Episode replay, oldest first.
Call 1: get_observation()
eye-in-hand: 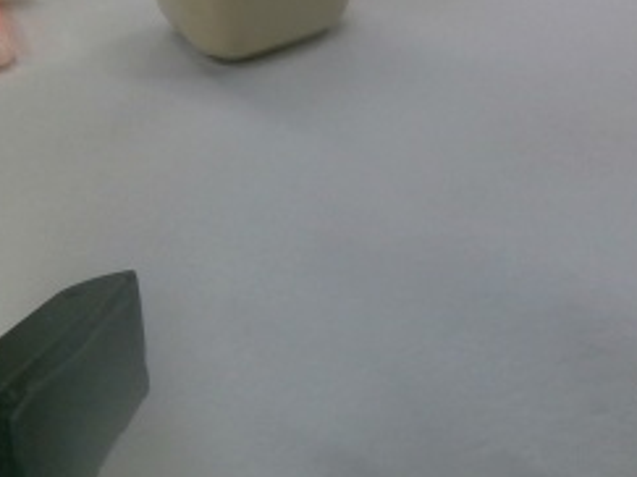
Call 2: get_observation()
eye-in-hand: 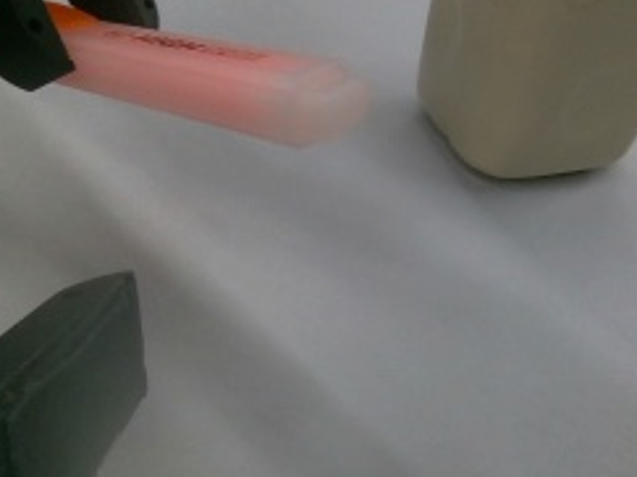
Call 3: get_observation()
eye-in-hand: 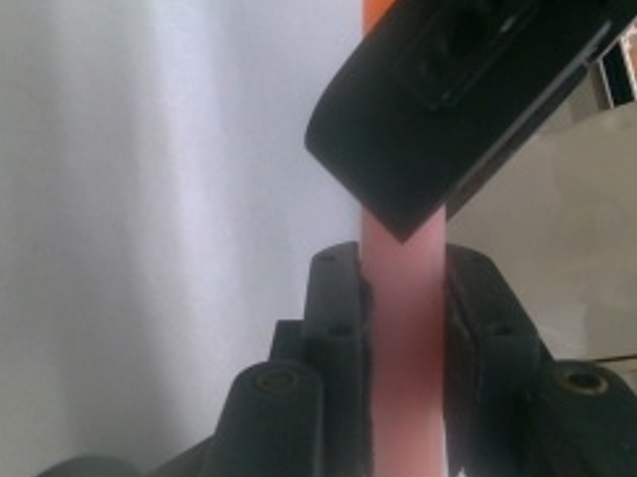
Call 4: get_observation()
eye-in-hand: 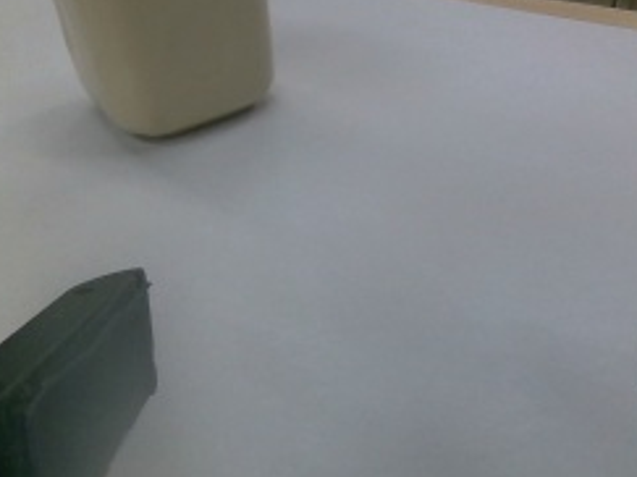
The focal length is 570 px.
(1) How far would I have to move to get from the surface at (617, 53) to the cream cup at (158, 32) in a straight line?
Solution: 251 mm.
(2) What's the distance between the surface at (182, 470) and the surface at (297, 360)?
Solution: 43 mm.
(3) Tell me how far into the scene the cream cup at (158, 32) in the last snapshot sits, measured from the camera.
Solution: 233 mm.
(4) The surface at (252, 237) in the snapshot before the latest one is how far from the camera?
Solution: 176 mm.
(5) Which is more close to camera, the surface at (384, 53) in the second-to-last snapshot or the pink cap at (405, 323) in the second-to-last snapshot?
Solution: The surface at (384, 53) in the second-to-last snapshot.
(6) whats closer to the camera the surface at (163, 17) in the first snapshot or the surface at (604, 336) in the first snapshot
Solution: The surface at (604, 336) in the first snapshot.
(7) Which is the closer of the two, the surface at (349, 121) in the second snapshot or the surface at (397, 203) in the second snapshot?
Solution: The surface at (349, 121) in the second snapshot.
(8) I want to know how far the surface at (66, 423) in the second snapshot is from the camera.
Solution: 69 mm.
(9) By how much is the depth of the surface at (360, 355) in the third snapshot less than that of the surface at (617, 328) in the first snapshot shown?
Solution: 69 mm.
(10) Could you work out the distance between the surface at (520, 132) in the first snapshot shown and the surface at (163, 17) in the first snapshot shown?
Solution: 205 mm.
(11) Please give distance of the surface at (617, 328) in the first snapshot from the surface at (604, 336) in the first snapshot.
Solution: 5 mm.
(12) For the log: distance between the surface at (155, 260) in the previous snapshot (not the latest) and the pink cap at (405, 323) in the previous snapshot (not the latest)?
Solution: 78 mm.
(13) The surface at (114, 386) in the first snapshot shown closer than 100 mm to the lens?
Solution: Yes.
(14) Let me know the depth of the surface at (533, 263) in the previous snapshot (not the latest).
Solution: 202 mm.
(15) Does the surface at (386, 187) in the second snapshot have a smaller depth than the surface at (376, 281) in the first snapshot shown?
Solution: No.
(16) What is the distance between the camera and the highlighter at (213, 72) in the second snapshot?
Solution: 120 mm.
